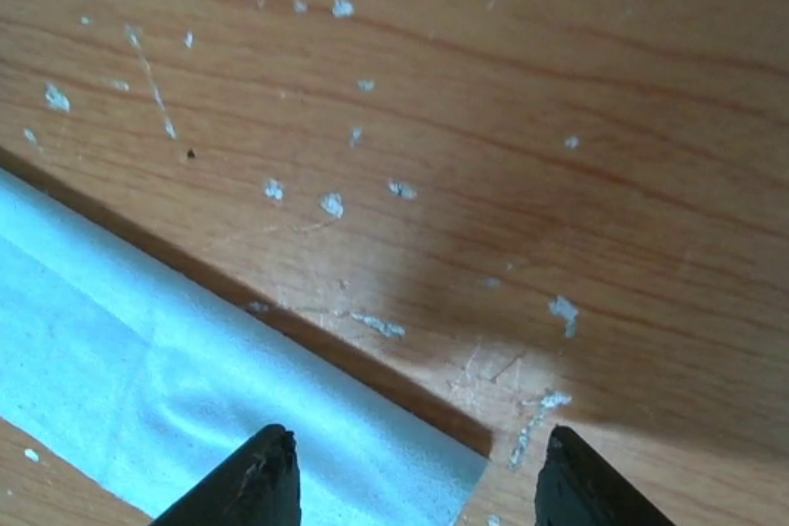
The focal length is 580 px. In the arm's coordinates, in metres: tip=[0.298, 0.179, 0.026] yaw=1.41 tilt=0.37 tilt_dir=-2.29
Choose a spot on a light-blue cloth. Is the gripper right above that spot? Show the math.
Light-blue cloth: pixel (95, 349)
Where the gripper would land: (446, 395)
Offset right in the picture ≈ -0.086 m
Offset up in the picture ≈ -0.002 m
Picture right, in the arm's axes = (cos(yaw), sin(yaw)) = (cos(1.41), sin(1.41)) = (0.160, 0.987)
Picture up, in the arm's axes = (-sin(yaw), cos(yaw)) = (-0.987, 0.160)
Move = offset right × picture right + offset up × picture up = -0.086 × (0.160, 0.987) + (-0.002) × (-0.987, 0.160) = (-0.012, -0.085) m
Target = tip + move = (0.298, 0.179) + (-0.012, -0.085) = (0.286, 0.094) m
Length of the move = √((-0.012)² + (-0.085)²) = 0.086 m
Lined up (within 0.02 m)? 0.086 ≥ 0.02, so no
